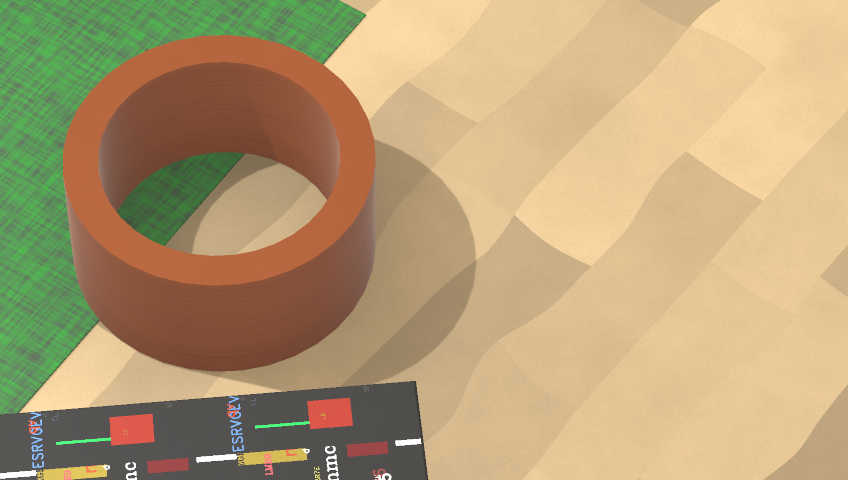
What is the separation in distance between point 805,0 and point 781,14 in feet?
0.035

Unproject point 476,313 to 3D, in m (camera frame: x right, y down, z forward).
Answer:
(0.017, 0.024, 1.078)

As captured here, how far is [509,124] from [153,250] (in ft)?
0.494

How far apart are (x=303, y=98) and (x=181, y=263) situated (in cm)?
7.8

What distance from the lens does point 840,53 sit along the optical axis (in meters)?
1.142

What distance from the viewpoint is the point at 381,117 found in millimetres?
1123

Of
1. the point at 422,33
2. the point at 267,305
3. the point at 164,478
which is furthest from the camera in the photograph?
the point at 422,33

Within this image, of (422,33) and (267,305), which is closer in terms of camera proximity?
(267,305)

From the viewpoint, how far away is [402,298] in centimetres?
108.1

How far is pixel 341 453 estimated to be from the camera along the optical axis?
0.977 meters

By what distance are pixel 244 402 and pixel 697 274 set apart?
0.584ft

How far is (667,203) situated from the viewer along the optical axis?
43.48 inches

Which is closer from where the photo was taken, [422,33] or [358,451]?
[358,451]

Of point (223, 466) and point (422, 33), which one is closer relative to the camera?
point (223, 466)

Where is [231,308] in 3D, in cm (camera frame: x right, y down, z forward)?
(-5.9, 2.1, 103.4)

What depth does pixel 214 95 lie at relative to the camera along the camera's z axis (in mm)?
1088

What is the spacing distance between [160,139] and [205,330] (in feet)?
0.270

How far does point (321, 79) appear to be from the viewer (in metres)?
1.070

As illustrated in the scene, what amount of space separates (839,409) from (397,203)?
6.33 inches

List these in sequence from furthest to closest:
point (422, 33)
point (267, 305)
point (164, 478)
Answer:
point (422, 33), point (267, 305), point (164, 478)

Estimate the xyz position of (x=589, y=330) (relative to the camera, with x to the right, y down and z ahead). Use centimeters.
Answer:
(5.3, 2.9, 107.5)

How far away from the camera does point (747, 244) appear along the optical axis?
43.12 inches

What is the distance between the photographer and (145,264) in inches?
40.46
